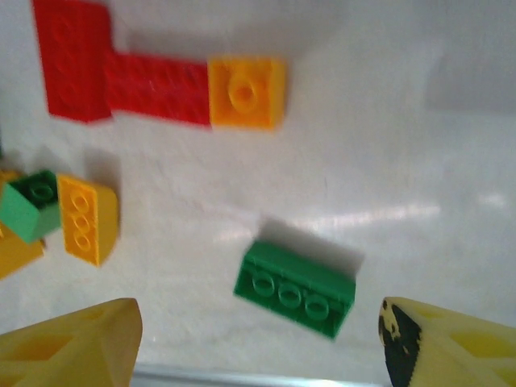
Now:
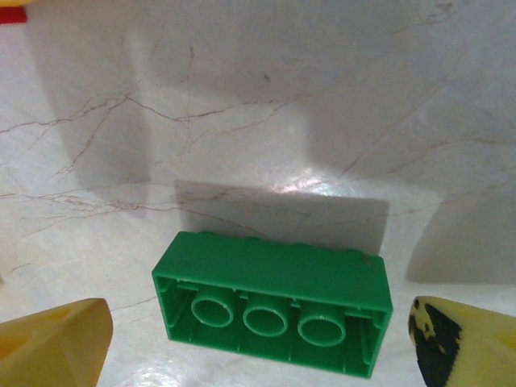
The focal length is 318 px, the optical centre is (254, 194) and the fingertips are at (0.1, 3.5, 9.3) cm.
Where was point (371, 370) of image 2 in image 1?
[335, 336]
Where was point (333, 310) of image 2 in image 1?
[325, 298]
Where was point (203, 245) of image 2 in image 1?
[269, 248]
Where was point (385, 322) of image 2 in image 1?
[349, 310]
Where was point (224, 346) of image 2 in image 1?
[262, 303]
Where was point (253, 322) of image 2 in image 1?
[283, 297]
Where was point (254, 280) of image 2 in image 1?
[291, 269]
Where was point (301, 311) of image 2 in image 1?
[309, 296]
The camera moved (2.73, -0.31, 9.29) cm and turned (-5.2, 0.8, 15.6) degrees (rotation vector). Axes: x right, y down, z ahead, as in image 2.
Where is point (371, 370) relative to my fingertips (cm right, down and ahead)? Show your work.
Same point in image 1: (335, 336)
Lens distortion: small
Corrected for the turn = (335, 336) rotated by (5.2, -0.8, -15.6) degrees = (358, 277)
Disparity in y = 277 - 370 = -93 px
Pixels from centre = 277 - 194 = 83 px
Depth = (focal length × move down - pixels from centre × move ahead) / disparity = (318 × (-0.31) - 83 × 9.29) / (-93) = (-98.58 - 771.07) / (-93) = -869.65 / (-93) = 9.4 cm
Right of the camera = (x - centre x) × depth / focal length = (371 - 254) × 9.4 / 318 = 3.5 cm
Down from the camera = (y - centre y) × depth / focal length = (370 - 194) × 9.4 / 318 = 5.2 cm
Offset = (right, down, depth) - fingertips = (3.5, 5.2, 9.4) - (0.1, 3.5, 9.3) = (3.4, 1.7, 0.1) cm
Between the fingers? maybe
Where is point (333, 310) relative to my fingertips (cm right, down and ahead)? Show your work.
Same point in image 1: (325, 298)
Lens distortion: small
Corrected for the turn = (325, 298) rotated by (5.2, -0.8, -15.6) degrees = (340, 245)
Disparity in y = 245 - 310 = -65 px
Pixels from centre = 245 - 194 = 51 px
Depth = (focal length × move down - pixels from centre × move ahead) / disparity = (318 × (-0.31) - 51 × 9.29) / (-65) = (-98.58 - 473.79) / (-65) = -572.37 / (-65) = 8.8 cm
Right of the camera = (x - centre x) × depth / focal length = (333 - 254) × 8.8 / 318 = 2.2 cm
Down from the camera = (y - centre y) × depth / focal length = (310 - 194) × 8.8 / 318 = 3.2 cm
Offset = (right, down, depth) - fingertips = (2.2, 3.2, 8.8) - (0.1, 3.5, 9.3) = (2.1, -0.3, -0.5) cm
Between the fingers? maybe
